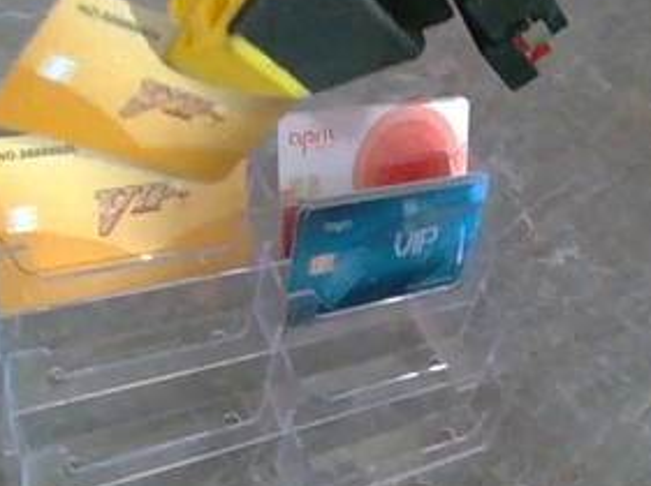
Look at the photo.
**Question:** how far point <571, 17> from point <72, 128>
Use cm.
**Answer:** about 49 centimeters

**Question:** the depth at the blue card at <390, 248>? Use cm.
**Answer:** about 36 centimeters

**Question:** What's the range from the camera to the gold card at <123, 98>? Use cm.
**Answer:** about 27 centimeters

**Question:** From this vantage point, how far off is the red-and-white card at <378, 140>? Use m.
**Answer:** about 0.36 meters

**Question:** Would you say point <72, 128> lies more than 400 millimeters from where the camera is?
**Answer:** no

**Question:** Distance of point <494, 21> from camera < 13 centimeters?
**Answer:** no

